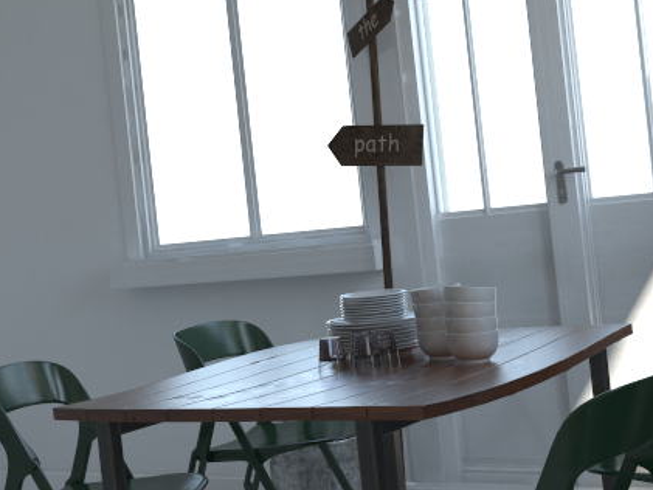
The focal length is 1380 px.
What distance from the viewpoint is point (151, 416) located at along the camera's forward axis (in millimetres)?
3425

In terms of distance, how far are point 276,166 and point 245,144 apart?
0.19 meters

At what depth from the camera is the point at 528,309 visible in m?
5.95

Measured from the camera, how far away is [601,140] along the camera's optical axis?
18.9 feet

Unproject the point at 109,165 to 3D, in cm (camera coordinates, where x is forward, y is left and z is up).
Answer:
(694, 111, 41)

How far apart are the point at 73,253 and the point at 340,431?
2606 millimetres

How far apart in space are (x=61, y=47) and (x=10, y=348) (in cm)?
167

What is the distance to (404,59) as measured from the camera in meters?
6.10

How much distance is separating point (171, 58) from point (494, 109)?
171 centimetres

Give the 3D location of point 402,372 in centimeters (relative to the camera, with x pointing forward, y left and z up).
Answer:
(377, -20, -34)

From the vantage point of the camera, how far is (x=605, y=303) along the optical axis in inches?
228

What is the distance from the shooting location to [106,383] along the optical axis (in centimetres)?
706

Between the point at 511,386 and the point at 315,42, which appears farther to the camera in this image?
the point at 315,42

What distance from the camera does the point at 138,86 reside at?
22.6 feet

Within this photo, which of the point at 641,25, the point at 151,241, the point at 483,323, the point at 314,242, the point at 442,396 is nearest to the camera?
the point at 442,396

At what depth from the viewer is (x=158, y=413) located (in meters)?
3.41

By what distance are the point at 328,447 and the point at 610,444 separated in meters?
2.67

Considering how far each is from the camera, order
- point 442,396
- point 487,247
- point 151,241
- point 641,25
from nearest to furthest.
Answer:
point 442,396, point 641,25, point 487,247, point 151,241

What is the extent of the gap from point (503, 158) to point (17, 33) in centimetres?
278

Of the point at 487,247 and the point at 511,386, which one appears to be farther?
the point at 487,247

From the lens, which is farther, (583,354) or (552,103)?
(552,103)

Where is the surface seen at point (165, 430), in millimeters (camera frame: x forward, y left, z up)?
(6894, 811, -933)

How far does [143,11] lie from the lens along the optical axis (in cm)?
684
